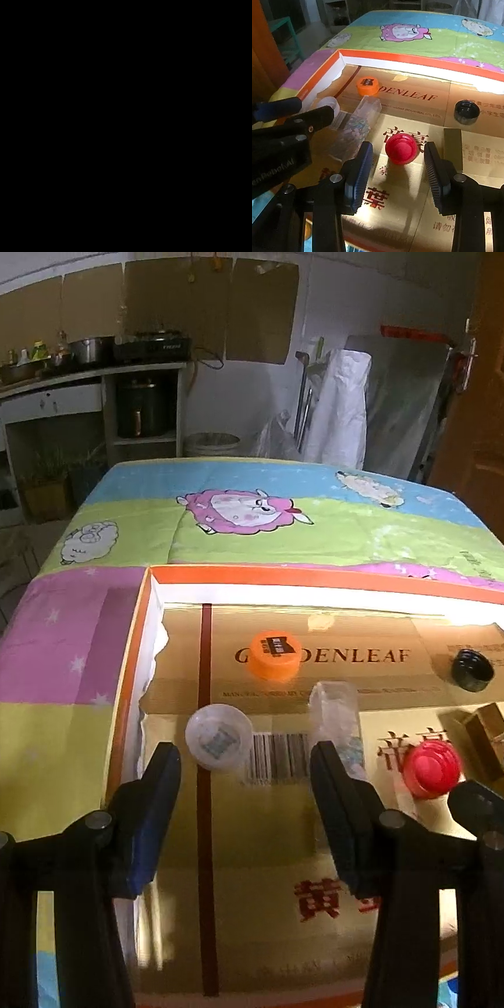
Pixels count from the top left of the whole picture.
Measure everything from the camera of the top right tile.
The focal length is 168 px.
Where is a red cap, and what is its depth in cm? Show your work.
Location: (401, 147)
Edges: (393, 134), (410, 162)
Size in pixels = √((410 - 393)² + (162 - 134)²) = 33 px
True size ≈ 3.2 cm
Distance from the camera = focal length · true size / size in pixels = 168 · 3.2 / 33 = 16.3 cm
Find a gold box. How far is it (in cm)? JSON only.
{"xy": [453, 145], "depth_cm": 14.8}
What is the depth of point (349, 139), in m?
0.158
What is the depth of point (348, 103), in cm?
21.6
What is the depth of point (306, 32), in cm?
207.5
